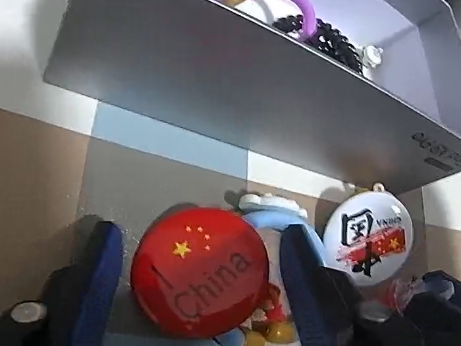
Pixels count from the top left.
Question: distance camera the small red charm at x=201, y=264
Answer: 11.0cm.

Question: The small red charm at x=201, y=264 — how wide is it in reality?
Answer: 4.0cm.

